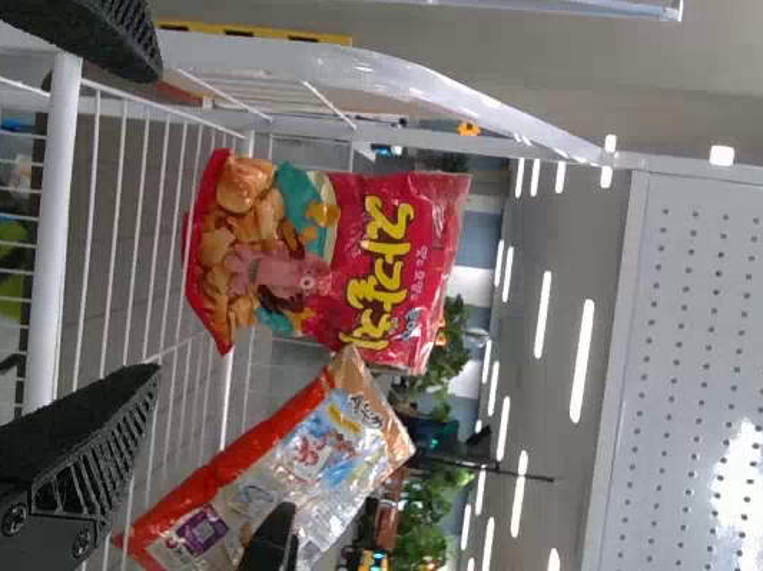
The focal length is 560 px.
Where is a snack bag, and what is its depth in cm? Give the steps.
Location: (339, 259)
Endpoints: (189, 246), (448, 275)
Size in pixels = sqrt((448 - 189)^2 + (275 - 246)^2) = 261 px
Physical size: about 20.9 cm
Depth = focal length * physical size / size in pixels = 560 * 20.9 / 261 = 44.8 cm
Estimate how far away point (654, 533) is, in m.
0.488
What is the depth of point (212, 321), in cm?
42.6
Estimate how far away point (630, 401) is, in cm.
48.5
